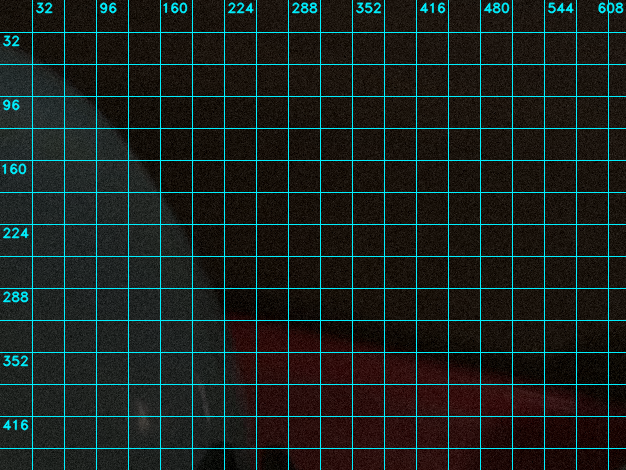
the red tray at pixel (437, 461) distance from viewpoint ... 0.237 m.
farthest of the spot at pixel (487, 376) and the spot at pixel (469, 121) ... The spot at pixel (469, 121).
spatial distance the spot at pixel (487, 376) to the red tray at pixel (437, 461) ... 0.038 m.
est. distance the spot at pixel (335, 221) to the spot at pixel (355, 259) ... 0.019 m.
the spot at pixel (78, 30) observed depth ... 0.289 m.
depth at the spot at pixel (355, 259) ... 0.263 m.
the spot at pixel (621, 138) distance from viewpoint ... 0.288 m.
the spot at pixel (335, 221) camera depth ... 0.267 m.
